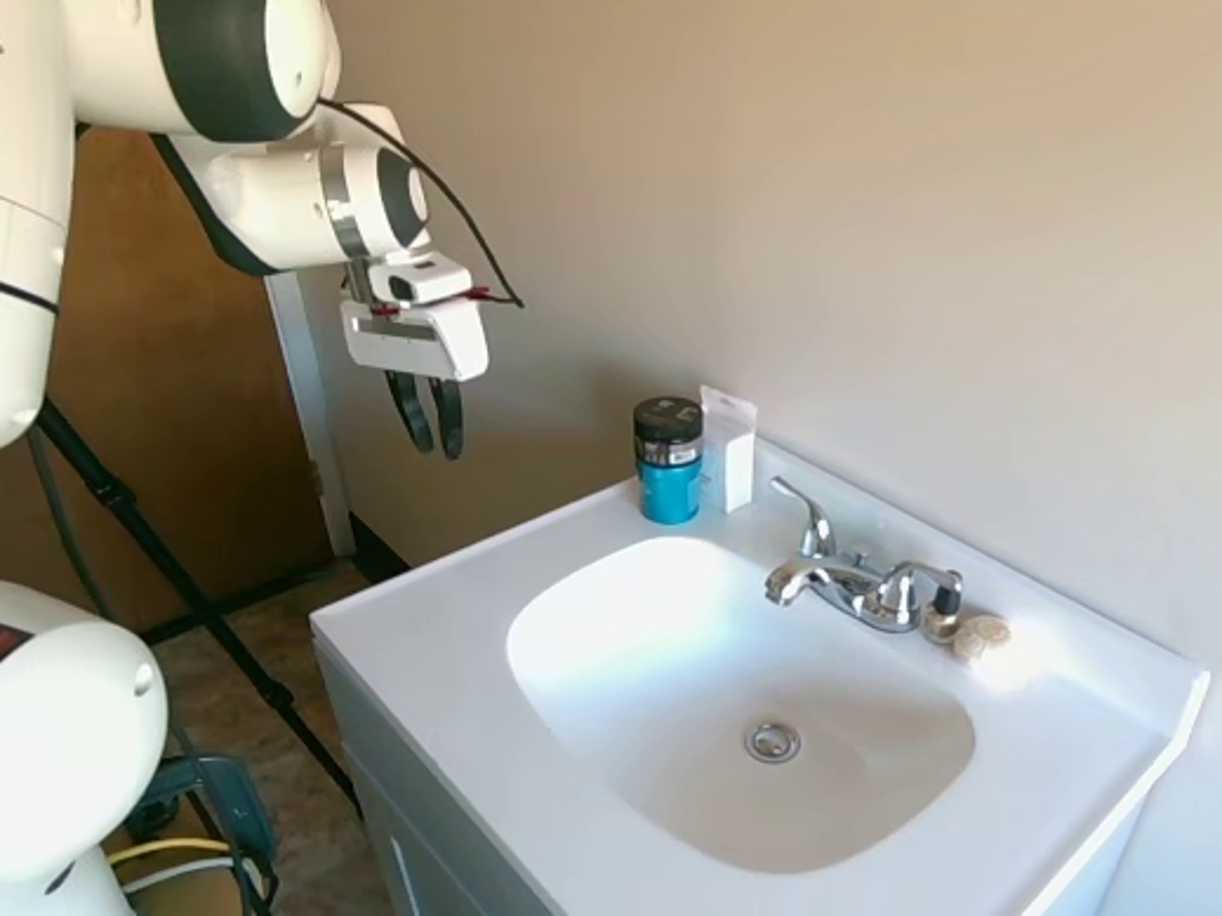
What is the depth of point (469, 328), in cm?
90.5
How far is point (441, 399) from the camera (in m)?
0.962
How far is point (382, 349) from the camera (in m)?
0.974
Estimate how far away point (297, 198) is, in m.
0.773
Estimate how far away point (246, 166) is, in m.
0.772
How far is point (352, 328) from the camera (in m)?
0.994
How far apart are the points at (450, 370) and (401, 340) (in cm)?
7.8
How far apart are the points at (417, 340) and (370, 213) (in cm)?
16.1
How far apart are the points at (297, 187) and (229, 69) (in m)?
0.401
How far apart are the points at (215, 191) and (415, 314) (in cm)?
21.1
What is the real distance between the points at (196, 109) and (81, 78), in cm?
4.6
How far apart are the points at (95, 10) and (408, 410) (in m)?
0.630
